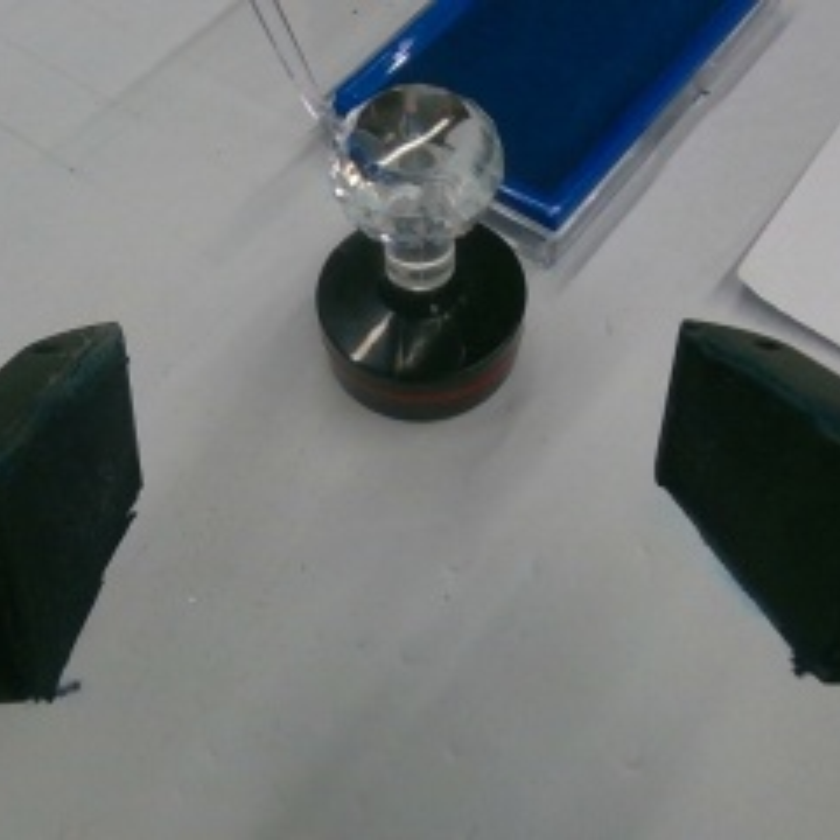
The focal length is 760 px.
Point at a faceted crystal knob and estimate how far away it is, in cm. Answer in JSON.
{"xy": [418, 152], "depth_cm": 14.4}
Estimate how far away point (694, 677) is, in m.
0.165
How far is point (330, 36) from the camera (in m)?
0.269
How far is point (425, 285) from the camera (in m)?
0.178
